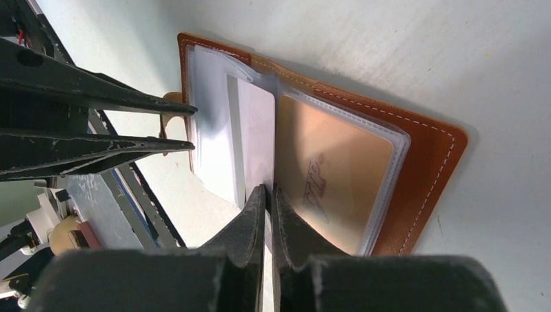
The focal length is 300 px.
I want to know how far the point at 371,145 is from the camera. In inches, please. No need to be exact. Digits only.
5
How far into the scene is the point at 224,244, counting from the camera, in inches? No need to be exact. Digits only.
3
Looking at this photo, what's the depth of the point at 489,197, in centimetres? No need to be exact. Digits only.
10
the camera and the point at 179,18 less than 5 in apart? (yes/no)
No.
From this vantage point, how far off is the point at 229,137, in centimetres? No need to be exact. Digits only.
17
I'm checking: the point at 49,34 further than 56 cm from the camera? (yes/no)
No.
